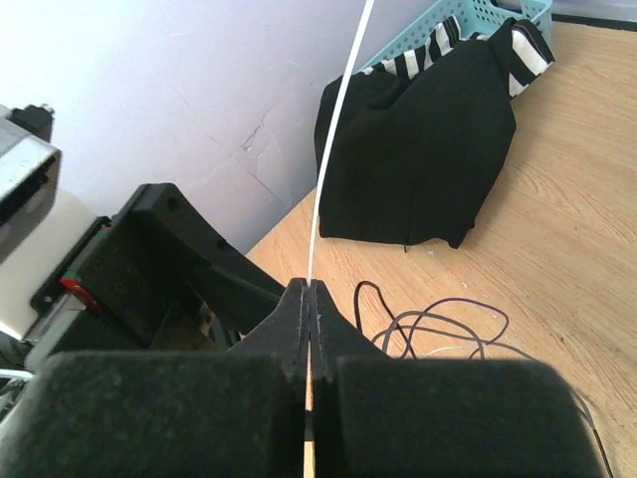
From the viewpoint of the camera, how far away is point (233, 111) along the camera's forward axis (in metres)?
0.668

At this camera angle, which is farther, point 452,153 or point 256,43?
point 256,43

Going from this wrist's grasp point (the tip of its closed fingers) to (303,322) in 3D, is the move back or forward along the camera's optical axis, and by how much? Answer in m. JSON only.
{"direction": "back", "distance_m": 0.050}

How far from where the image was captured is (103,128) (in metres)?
0.603

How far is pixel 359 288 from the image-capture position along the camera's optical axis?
56.0 centimetres

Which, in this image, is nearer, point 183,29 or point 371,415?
point 371,415

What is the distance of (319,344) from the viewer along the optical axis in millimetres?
84

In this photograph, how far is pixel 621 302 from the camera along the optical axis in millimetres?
366

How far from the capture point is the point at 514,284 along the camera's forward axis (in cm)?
43.4

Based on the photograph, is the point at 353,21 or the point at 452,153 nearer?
the point at 452,153

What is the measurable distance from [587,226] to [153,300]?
0.437m

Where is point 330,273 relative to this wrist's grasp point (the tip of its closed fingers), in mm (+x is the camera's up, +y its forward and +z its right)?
(-32, 460, 21)

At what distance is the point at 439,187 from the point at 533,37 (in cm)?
22.9

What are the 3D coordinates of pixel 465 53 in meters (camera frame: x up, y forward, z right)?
(0.254, 0.524, 0.195)

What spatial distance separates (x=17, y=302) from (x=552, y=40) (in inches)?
27.76

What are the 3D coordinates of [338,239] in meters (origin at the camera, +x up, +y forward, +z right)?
(0.003, 0.636, 0.029)

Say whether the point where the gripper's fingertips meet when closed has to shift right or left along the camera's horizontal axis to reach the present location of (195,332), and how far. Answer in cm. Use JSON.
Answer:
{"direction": "left", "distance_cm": 6.2}

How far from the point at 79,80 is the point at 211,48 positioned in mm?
195

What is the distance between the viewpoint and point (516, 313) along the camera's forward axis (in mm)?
417

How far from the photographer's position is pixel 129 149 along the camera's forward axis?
63.7 cm

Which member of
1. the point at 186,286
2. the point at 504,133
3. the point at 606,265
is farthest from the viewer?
the point at 504,133

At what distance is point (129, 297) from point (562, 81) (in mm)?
598

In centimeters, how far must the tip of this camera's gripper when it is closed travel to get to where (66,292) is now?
9.8

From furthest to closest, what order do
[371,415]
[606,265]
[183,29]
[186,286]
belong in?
1. [183,29]
2. [606,265]
3. [186,286]
4. [371,415]

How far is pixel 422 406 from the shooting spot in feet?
0.103

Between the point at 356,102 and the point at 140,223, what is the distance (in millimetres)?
453

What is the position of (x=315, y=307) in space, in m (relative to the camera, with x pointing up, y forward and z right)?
(-0.019, 0.110, -0.002)
